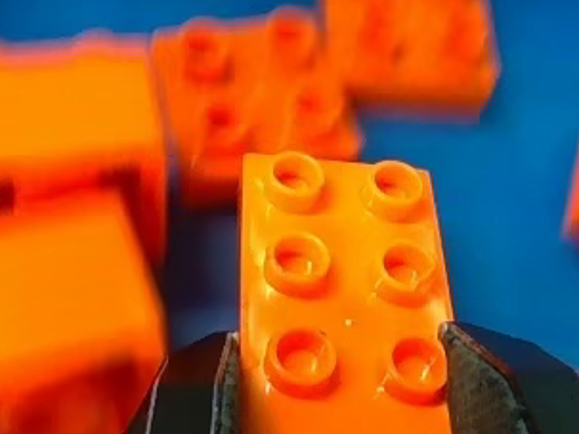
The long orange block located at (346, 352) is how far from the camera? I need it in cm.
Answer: 9.9
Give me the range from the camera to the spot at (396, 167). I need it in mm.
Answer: 119
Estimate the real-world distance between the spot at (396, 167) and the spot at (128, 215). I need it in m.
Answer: 0.041
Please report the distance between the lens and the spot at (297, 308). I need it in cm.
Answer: 10.3
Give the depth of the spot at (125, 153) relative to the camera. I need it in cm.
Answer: 10.5
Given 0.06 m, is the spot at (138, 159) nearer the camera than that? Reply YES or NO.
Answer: NO
